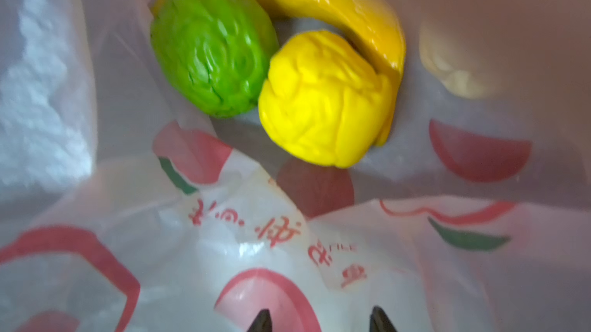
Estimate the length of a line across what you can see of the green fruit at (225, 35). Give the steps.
True size ≈ 6.3 cm
Edge pixels: (171, 84), (260, 6)
Size in the image = √((260 − 171)² + (84 − 6)²) = 118 px
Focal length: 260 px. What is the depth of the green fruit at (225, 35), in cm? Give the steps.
Distance = focal length × true size ÷ size in the image = 260 × 6.3 ÷ 118 = 13.9 cm
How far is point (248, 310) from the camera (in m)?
0.181
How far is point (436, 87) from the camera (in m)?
0.170
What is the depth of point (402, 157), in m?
0.173
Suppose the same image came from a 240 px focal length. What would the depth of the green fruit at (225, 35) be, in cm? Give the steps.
Distance = focal length × true size ÷ size in the image = 240 × 6.3 ÷ 118 = 12.8 cm
